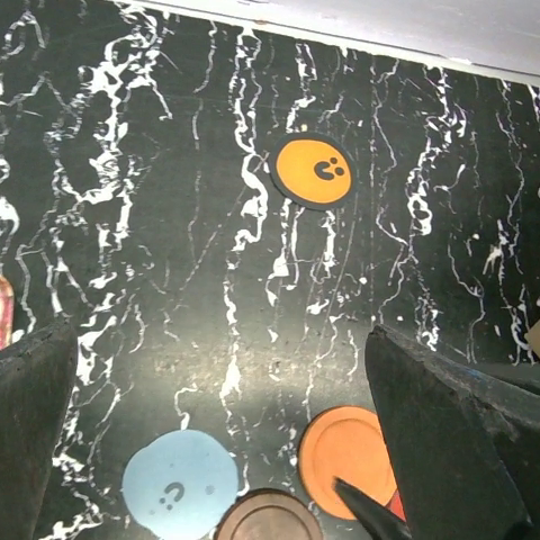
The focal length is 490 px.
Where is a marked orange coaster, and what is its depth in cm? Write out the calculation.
Position in the image: (311, 163)
Endpoints: (282, 139), (343, 201)
Size in the image = sqrt((343 - 282)^2 + (201 - 139)^2) = 87 px
True size ≈ 8.4 cm
Distance = focal length * true size / size in the image = 490 * 8.4 / 87 = 47.3 cm
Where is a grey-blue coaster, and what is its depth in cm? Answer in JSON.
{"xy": [181, 478], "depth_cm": 38.3}
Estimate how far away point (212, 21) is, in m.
0.495
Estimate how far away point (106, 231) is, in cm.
42.2
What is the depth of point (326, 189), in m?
0.470
